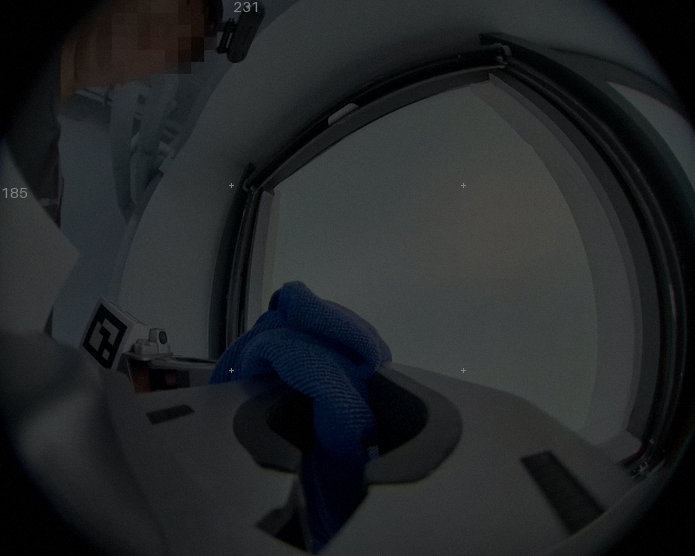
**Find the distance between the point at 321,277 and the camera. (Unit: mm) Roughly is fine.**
344 mm

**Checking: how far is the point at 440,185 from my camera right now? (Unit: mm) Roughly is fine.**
238 mm

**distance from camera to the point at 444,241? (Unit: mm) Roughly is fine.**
225 mm

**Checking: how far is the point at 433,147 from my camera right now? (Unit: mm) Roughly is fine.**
252 mm

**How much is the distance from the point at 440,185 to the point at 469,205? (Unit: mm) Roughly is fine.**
63 mm

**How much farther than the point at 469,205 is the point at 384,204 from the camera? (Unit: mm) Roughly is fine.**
83 mm

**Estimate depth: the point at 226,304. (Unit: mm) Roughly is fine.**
399 mm

